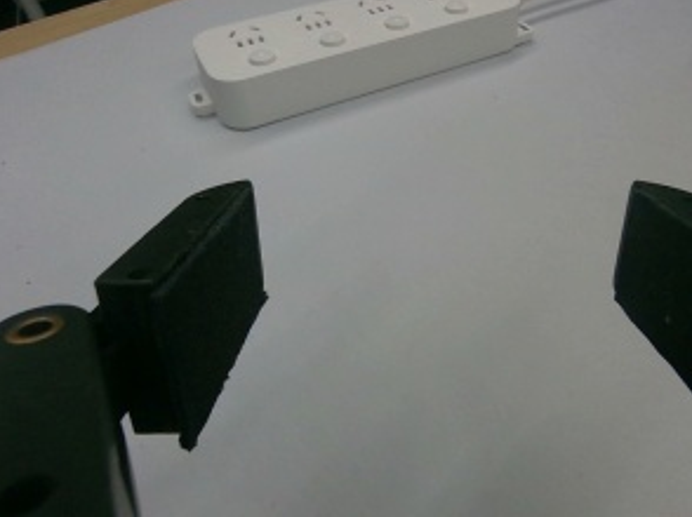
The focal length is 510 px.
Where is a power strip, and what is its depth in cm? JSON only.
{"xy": [293, 62], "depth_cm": 27.9}
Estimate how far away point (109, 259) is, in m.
0.23
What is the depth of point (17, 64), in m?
0.35
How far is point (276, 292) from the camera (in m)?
0.21
